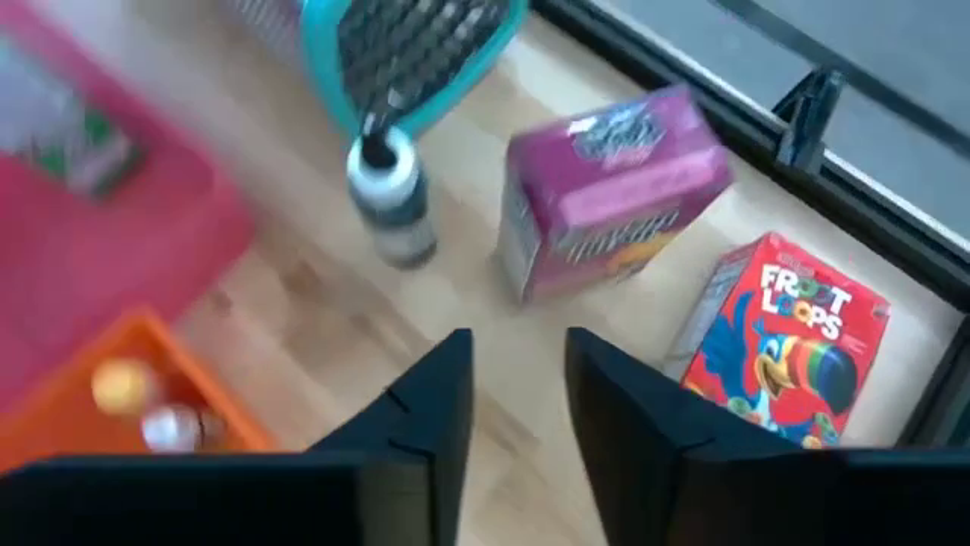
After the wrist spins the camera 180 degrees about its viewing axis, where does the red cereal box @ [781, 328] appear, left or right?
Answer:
left
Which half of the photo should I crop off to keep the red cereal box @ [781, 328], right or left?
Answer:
left
